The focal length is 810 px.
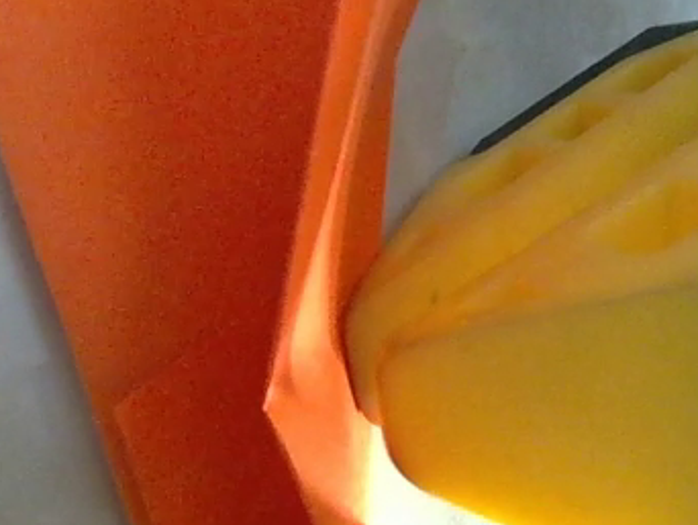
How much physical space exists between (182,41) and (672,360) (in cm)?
5.3

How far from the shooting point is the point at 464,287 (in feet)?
0.258

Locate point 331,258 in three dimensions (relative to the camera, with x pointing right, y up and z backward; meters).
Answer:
(-0.002, 0.000, -0.084)

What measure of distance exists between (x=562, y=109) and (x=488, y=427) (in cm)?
5.2

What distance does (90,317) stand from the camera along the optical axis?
7.4 cm

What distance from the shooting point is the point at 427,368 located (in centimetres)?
7.4

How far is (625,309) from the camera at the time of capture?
61 millimetres

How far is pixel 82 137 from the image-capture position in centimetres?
7.3

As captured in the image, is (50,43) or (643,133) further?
(643,133)

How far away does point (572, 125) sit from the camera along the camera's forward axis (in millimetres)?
104

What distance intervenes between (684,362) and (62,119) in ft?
0.184

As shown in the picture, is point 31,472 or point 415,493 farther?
point 415,493

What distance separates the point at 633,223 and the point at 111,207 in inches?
1.90

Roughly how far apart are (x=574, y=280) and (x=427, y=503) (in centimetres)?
5.6

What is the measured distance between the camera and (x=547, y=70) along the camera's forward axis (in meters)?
0.137

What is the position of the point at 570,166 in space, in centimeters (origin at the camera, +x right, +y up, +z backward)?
(2.5, 1.1, -9.0)

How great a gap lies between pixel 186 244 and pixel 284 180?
0.013m

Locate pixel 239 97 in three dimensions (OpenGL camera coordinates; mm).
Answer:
(-11, 17, -83)

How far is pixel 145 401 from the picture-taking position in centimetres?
7.7

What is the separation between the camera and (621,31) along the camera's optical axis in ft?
0.519

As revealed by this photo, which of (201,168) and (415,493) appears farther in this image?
(415,493)
